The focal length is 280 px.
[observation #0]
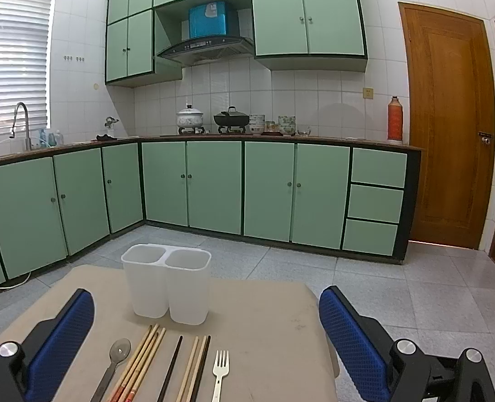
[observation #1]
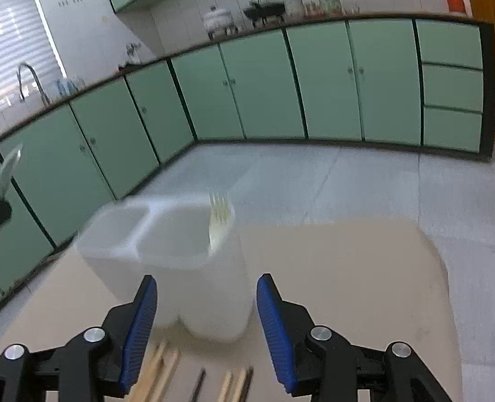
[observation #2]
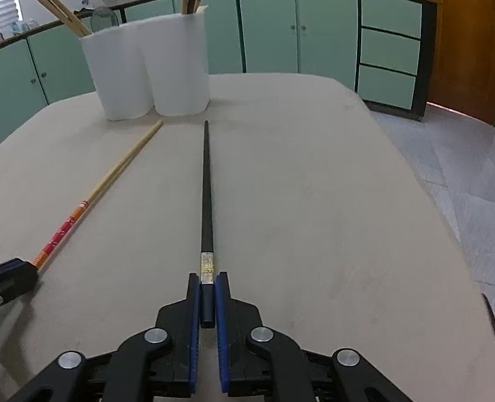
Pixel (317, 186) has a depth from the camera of 19.6cm.
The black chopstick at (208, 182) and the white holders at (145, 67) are 18.3cm apart.
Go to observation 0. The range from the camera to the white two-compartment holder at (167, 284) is 42.5cm.
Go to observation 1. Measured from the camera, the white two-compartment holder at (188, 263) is 17.5cm away.
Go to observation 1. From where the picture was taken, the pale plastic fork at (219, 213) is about 22.2cm away.
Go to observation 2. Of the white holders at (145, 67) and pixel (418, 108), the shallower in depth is the white holders at (145, 67).
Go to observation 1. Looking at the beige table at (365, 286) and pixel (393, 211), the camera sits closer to the beige table at (365, 286).
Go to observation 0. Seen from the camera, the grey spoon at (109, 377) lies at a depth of 29.8cm.
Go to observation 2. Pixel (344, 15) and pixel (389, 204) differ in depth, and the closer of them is pixel (389, 204).
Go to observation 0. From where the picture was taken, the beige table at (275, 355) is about 38.1cm away.
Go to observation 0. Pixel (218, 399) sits 29.1cm from the camera.
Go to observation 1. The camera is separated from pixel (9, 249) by 103.6cm.
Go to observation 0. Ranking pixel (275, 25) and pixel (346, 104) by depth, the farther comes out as pixel (346, 104).
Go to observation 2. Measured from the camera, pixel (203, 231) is 15.3cm away.
